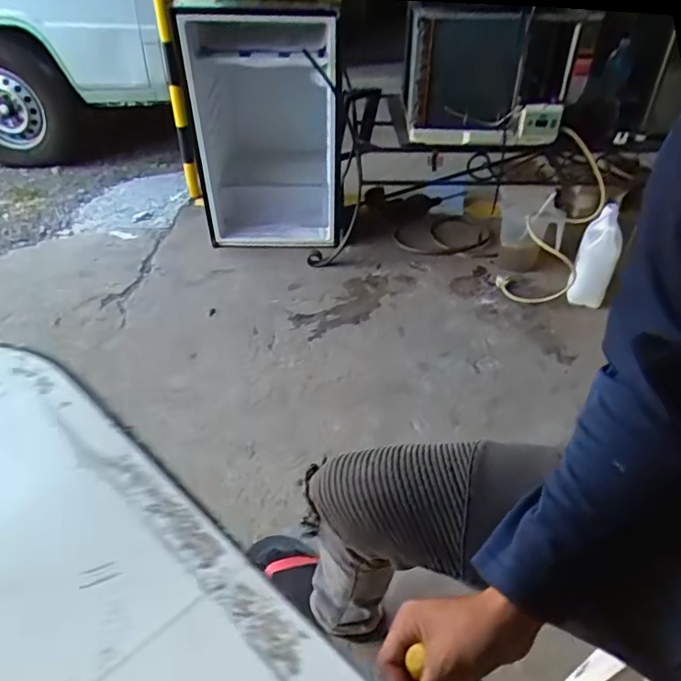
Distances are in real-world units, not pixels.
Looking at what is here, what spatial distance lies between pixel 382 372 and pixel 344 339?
0.184 meters

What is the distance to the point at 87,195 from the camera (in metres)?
2.293

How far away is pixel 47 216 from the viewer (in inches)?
87.07

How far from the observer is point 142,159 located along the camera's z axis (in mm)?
2540

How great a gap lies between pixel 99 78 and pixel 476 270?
5.261ft

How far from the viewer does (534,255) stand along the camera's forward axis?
193.5 centimetres

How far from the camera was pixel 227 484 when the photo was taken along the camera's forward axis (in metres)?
1.185

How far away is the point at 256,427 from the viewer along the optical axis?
129.7 centimetres

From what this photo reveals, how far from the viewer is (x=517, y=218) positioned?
195.0cm

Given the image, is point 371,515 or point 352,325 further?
point 352,325

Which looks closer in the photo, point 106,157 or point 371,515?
point 371,515

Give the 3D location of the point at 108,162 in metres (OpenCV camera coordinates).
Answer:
(-1.099, -0.842, 2.541)

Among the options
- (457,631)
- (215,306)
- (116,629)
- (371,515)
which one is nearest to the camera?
(116,629)

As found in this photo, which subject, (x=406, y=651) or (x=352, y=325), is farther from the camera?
(x=352, y=325)

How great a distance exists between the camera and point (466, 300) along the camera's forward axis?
1.723 m

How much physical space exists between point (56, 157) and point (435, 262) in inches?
71.52

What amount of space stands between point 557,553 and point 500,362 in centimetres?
115.3

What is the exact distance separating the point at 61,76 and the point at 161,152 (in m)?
0.530

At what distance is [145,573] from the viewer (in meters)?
0.221

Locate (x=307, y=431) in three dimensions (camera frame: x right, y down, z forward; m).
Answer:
(-0.083, 0.225, 1.322)

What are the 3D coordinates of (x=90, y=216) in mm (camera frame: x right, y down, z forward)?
(-1011, -503, 2166)

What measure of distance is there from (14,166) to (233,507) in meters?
2.160

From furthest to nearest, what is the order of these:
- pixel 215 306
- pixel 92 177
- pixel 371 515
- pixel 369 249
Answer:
pixel 92 177 → pixel 369 249 → pixel 215 306 → pixel 371 515
